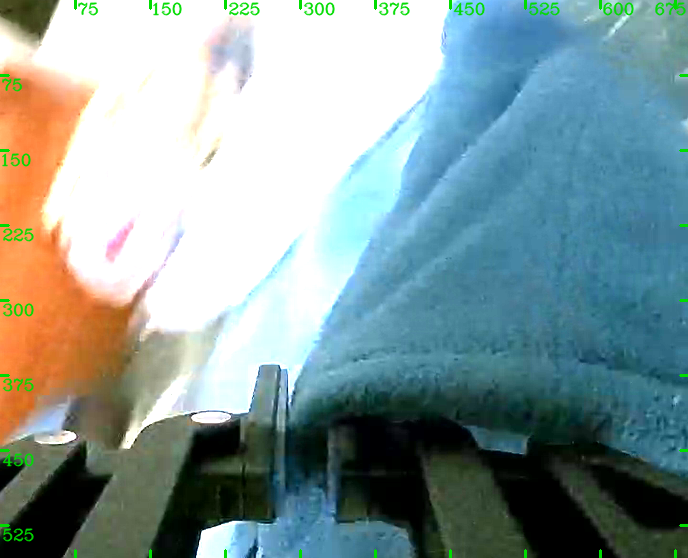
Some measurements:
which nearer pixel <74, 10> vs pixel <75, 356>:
pixel <75, 356>
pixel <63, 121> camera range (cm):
173
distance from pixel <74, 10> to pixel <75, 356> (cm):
117
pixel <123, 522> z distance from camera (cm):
7
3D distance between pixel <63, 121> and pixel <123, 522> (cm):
186
